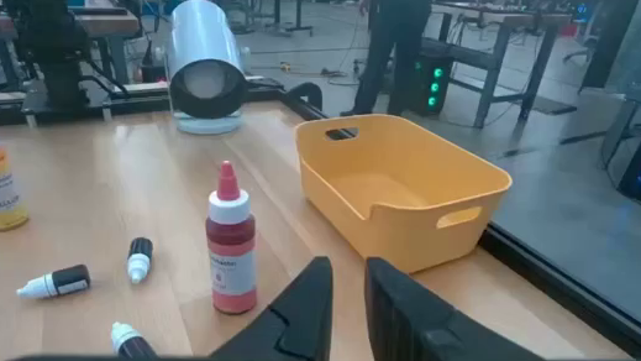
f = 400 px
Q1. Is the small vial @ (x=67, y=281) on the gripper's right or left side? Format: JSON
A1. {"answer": "left"}

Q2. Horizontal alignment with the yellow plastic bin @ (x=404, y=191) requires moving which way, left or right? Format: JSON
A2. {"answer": "right"}

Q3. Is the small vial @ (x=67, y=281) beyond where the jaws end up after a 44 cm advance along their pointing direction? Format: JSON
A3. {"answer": false}

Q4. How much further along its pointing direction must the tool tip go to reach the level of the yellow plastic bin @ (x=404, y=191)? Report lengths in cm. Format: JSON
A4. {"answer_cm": 36.3}

